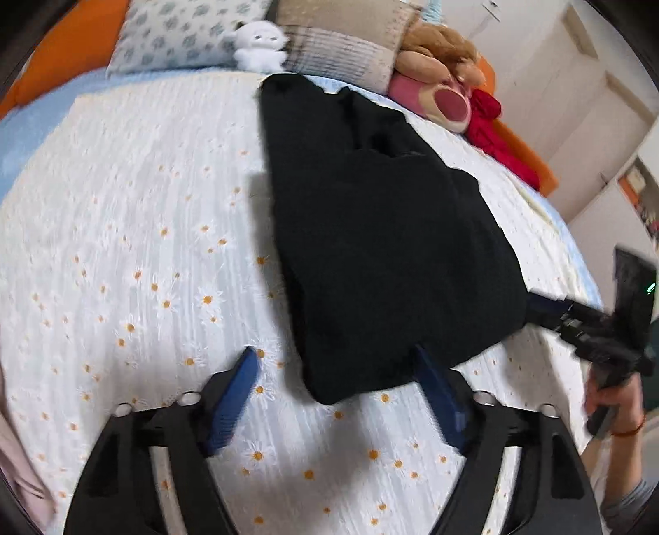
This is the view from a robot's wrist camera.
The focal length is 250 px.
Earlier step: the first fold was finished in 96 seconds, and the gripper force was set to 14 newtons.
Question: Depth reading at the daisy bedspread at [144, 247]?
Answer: 15.3 centimeters

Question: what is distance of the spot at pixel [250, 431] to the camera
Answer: 12.1 centimeters

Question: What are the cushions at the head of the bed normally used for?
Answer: They are normally used for resting against or for decorating a bed.

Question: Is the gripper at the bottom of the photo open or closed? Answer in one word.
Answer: Open

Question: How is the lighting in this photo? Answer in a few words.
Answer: Bright and fairly even.

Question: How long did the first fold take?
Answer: The first fold took 96 seconds.

